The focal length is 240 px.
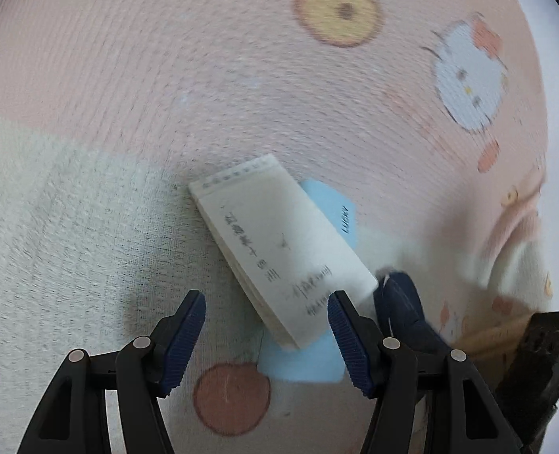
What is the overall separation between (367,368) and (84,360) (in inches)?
3.85

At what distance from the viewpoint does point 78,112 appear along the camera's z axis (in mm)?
109

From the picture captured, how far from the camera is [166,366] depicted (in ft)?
0.21

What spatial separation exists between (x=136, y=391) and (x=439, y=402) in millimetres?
93

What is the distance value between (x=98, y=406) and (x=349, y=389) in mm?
189

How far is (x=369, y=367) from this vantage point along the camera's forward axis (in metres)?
0.07

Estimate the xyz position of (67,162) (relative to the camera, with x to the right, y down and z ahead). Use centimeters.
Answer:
(-13.9, -4.4, 11.1)

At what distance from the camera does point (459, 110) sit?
0.558 ft

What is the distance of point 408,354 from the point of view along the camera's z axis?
6.5cm

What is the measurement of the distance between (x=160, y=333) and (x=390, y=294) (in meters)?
0.20

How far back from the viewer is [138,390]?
0.160 feet

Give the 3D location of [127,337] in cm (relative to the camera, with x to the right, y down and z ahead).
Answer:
(-8.5, 6.2, 10.7)

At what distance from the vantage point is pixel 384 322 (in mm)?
207

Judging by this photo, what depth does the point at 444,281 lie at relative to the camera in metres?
0.31

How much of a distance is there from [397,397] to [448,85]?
0.23 m

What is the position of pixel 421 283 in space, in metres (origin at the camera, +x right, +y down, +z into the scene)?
(0.186, 0.072, 0.275)

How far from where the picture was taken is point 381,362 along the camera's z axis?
0.07 meters

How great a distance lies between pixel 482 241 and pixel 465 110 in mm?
312
